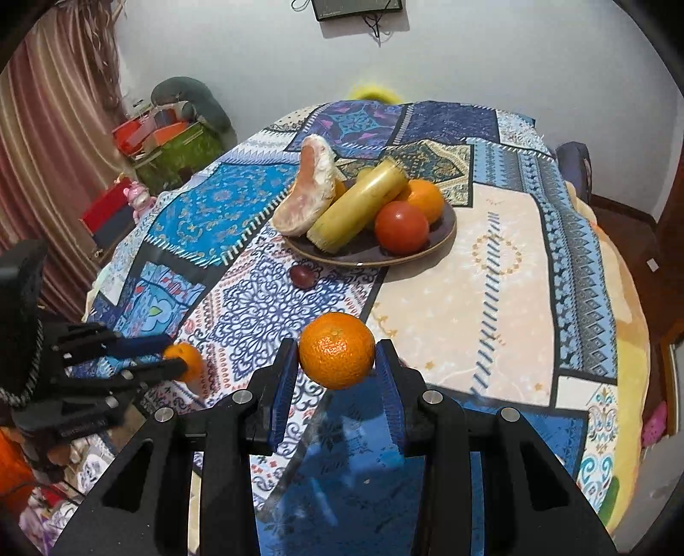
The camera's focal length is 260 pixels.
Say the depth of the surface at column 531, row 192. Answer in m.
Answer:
0.297 m.
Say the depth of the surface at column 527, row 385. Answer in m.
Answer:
0.149 m.
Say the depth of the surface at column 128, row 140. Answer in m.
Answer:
1.052 m.
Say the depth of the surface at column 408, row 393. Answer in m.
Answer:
0.078 m.
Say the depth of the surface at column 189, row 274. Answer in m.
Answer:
0.303 m.
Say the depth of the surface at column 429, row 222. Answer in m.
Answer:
0.250 m.
